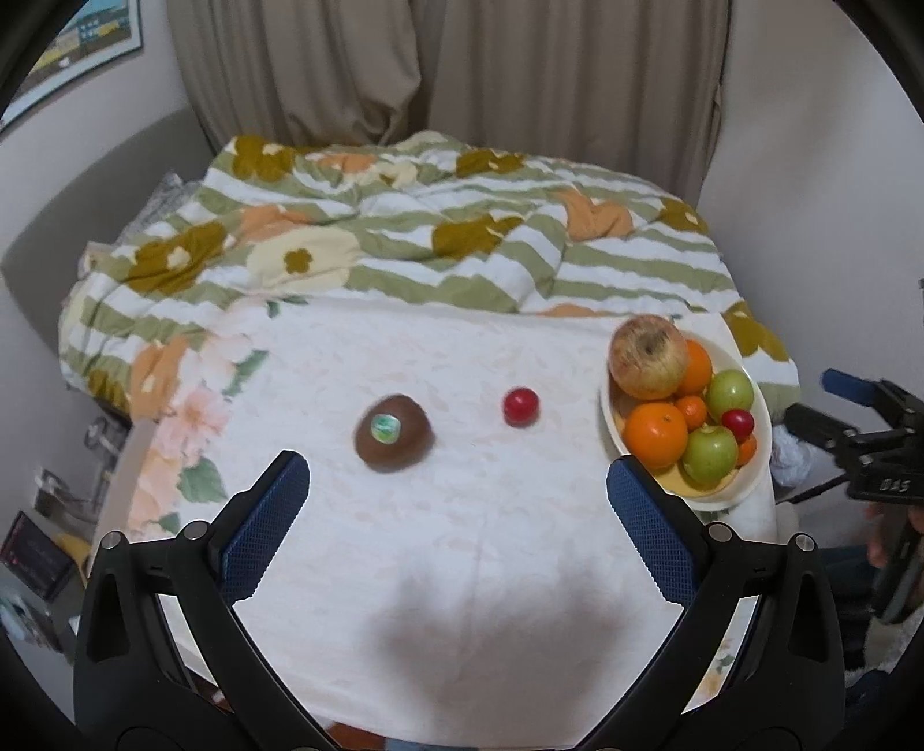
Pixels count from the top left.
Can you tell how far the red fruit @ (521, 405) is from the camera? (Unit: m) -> 0.289 meters
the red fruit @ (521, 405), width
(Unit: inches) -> 1.2 inches
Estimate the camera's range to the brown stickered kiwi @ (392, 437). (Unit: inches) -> 10.1 inches
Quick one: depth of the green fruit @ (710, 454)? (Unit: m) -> 0.227 meters
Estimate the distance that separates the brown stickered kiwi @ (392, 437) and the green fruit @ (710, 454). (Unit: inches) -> 10.1 inches
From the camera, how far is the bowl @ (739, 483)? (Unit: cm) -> 23.3 centimeters
